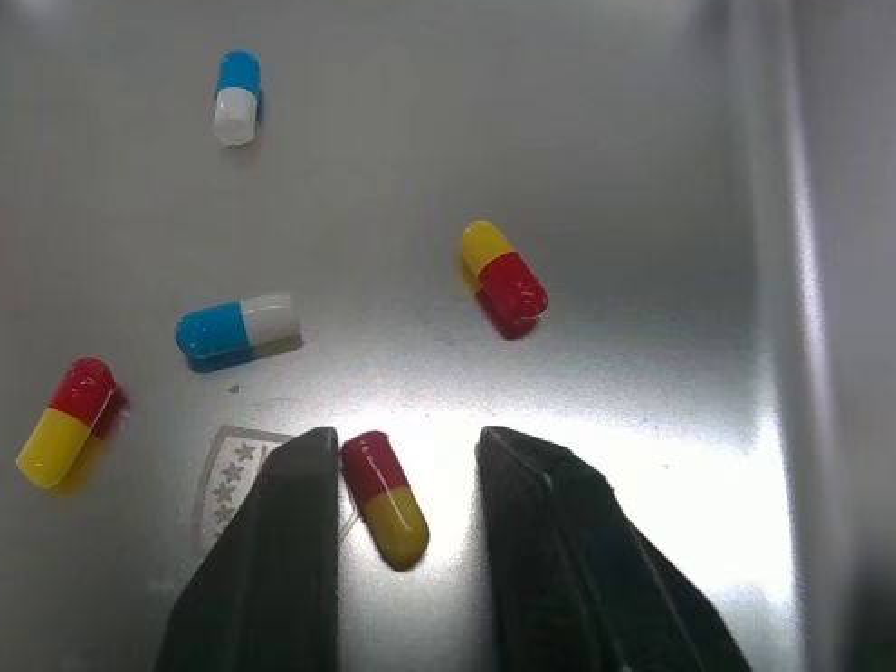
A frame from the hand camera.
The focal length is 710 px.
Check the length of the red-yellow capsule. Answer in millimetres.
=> approximately 20 millimetres
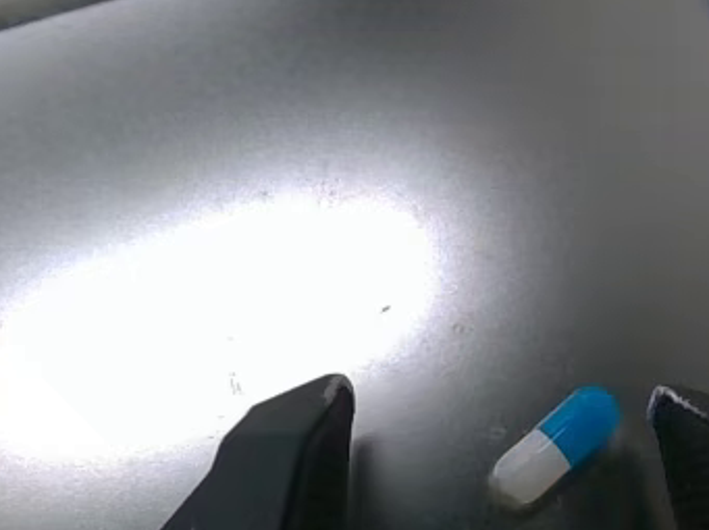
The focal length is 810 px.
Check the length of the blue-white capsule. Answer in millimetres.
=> approximately 21 millimetres
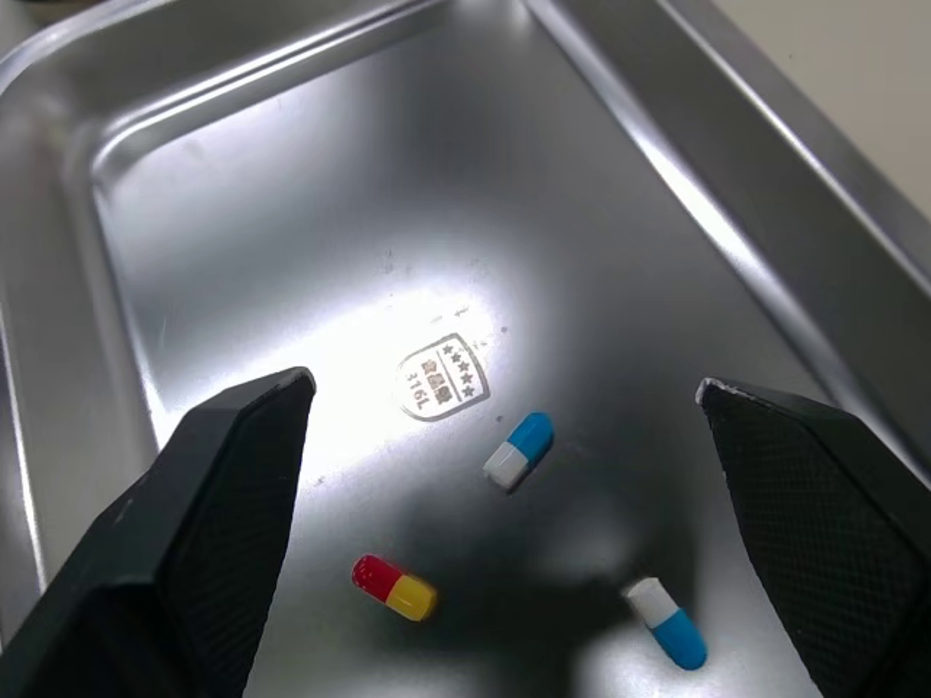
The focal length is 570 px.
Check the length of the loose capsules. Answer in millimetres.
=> approximately 20 millimetres
